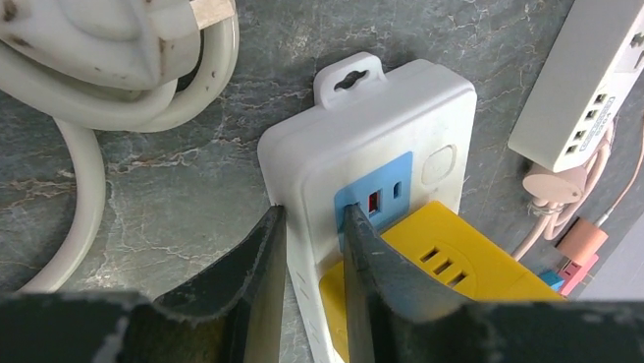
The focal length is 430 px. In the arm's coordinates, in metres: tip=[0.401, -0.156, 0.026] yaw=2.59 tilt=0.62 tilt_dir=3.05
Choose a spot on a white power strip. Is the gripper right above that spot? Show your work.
White power strip: pixel (621, 14)
Going straight down, the gripper lands at: (312, 213)
Error right in the image: about 0.173 m
Error up in the image: about 0.042 m
Image right, in the arm's axes = (cos(yaw), sin(yaw)) = (cos(2.59), sin(2.59)) = (-0.852, 0.524)
Image up, in the arm's axes = (-sin(yaw), cos(yaw)) = (-0.524, -0.852)
Move = error right * image right + error up * image up = 0.173 * (-0.852, 0.524) + 0.042 * (-0.524, -0.852) = (-0.169, 0.055) m
Goal = tip + move = (0.401, -0.156) + (-0.169, 0.055) = (0.232, -0.101) m
Distance to move = sqrt((-0.169)^2 + 0.055^2) = 0.178 m
Lined up (within 0.02 m)? 0.178 >= 0.02, so no
